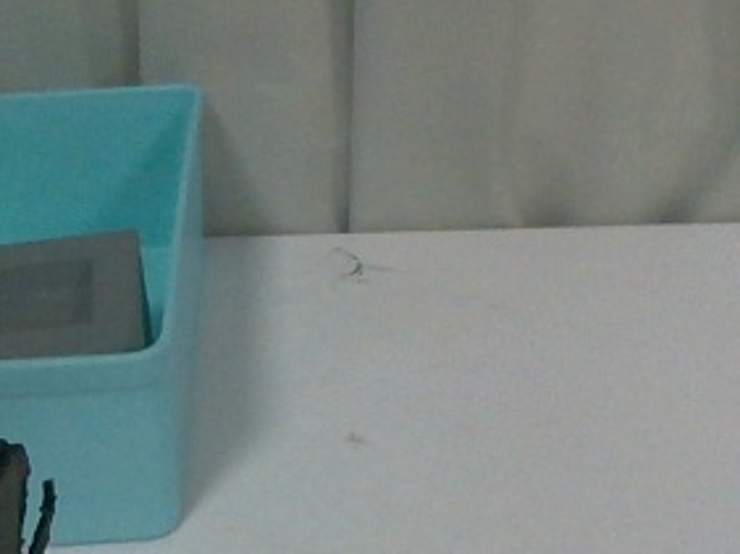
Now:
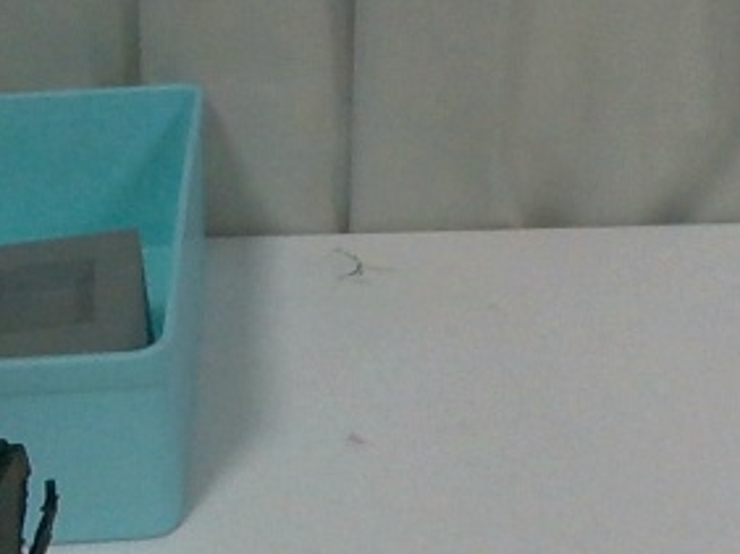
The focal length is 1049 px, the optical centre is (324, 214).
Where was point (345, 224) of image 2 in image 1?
[344, 224]
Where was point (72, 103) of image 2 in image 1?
[70, 103]
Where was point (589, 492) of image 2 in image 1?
[588, 492]
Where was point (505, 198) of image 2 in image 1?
[504, 197]
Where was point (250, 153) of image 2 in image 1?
[249, 153]
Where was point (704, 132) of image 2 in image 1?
[704, 131]
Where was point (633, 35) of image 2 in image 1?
[633, 34]
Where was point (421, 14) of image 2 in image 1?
[420, 13]
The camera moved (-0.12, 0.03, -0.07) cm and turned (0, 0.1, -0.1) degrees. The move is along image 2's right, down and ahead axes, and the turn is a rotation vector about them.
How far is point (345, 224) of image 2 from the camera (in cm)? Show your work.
In image 1: (344, 224)
Lens distortion: small
With the camera's turn undone = (344, 224) rotated by (0, -0.1, 0.1) degrees = (342, 224)
Shift in x = 342 − 345 = -3 px, too small to triangulate
Depth by eye ≈ 62.9 cm
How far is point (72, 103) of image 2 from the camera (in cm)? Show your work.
In image 1: (70, 103)
Lens distortion: small
With the camera's turn undone = (70, 103) rotated by (0, -0.1, 0.1) degrees = (68, 103)
Shift in x = 68 − 72 = -4 px, too small to triangulate
Depth by eye ≈ 56.3 cm
